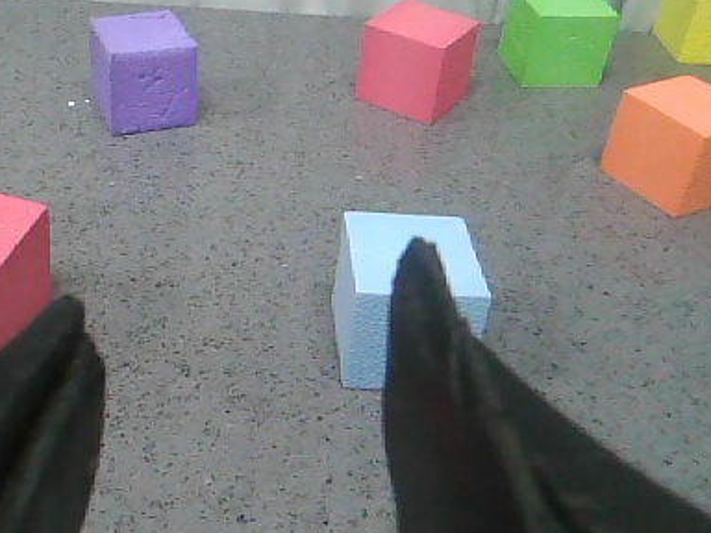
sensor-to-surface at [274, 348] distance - 44.8 cm.
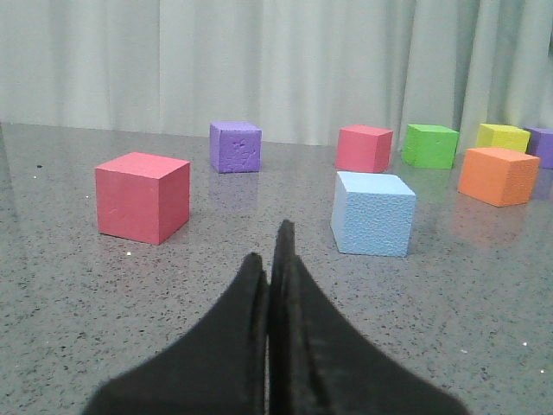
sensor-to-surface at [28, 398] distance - 20.8 cm.
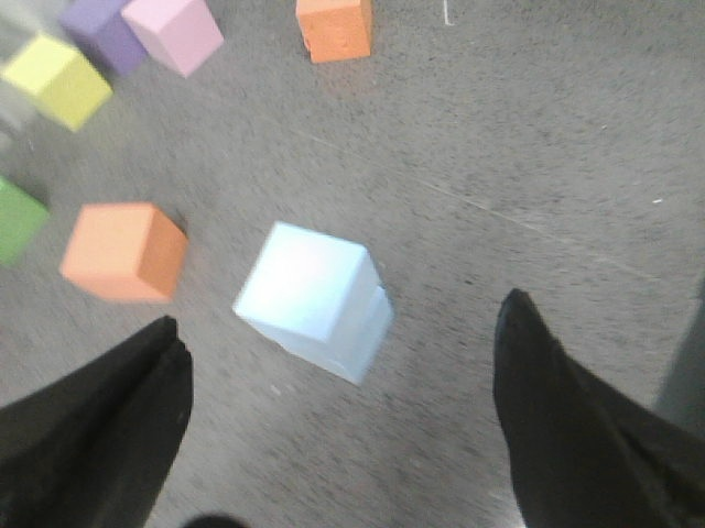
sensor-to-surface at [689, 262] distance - 38.4 cm.
